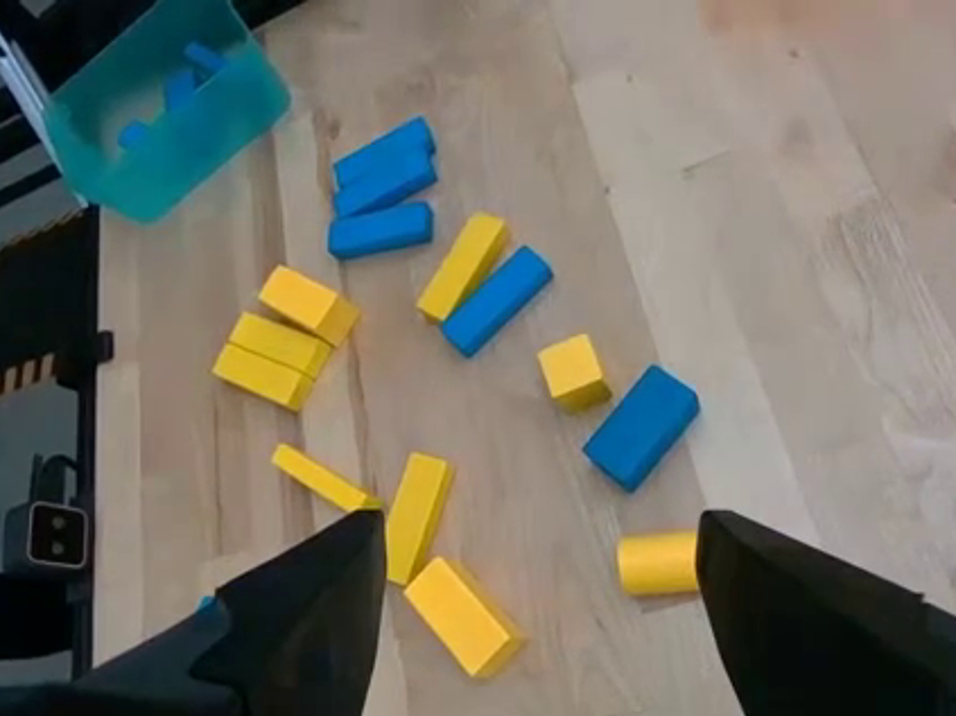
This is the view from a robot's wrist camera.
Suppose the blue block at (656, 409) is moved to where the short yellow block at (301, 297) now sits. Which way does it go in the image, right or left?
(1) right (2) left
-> 2
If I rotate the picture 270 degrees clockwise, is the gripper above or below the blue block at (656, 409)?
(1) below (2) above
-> 1
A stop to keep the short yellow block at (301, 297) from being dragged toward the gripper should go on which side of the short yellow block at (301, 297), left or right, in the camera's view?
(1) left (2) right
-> 2
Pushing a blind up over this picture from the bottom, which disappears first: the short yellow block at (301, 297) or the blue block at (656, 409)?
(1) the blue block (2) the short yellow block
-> 1
